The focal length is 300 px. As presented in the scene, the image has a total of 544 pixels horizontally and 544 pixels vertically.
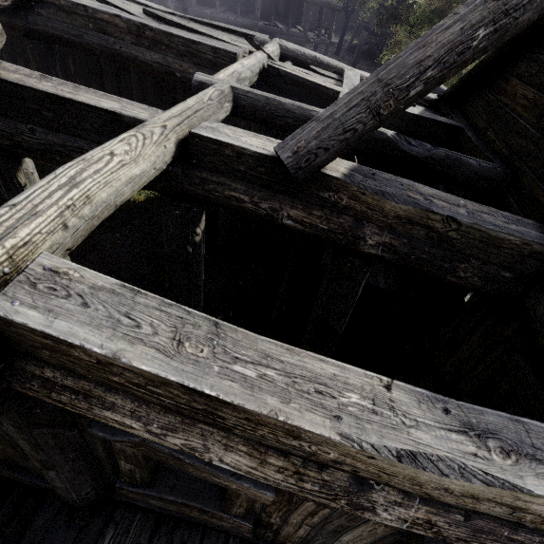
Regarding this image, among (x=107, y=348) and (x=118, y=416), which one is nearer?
(x=107, y=348)

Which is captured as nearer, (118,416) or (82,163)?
(118,416)

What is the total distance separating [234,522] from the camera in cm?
281

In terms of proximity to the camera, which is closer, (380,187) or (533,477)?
(533,477)

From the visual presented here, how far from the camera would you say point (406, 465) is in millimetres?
1433

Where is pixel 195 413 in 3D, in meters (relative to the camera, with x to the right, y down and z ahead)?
(-0.40, 0.74, 1.58)

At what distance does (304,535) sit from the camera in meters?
2.84

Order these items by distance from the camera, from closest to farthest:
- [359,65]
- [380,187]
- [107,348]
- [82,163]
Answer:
[107,348] → [82,163] → [380,187] → [359,65]

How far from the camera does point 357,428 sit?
4.78 ft

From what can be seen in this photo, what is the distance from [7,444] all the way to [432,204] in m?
4.73

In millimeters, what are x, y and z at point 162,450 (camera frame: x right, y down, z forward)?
(-743, 1216, 2051)

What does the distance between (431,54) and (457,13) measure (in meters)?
0.41

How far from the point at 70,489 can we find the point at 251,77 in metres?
6.40

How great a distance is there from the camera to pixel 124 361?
138 cm

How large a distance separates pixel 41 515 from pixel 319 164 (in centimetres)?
458

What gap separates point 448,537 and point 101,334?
7.18 ft

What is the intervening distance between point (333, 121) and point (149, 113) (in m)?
1.97

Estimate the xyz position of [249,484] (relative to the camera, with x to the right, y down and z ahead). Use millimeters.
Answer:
(-155, 1450, 2046)

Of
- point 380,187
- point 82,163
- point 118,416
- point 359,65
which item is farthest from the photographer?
point 359,65

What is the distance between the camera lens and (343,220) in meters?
3.41

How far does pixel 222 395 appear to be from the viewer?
1.40m

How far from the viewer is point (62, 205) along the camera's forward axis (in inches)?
74.2

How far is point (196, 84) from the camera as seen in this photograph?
443cm
